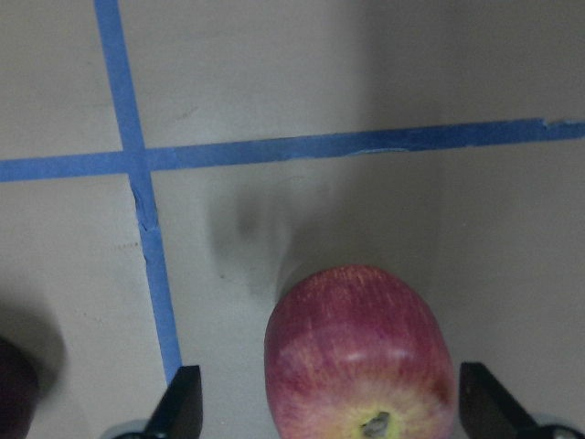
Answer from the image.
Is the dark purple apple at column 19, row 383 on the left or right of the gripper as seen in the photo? Left
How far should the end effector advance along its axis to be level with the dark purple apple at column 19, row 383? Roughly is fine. 3 centimeters
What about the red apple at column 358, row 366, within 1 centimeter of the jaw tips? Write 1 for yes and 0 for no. 0
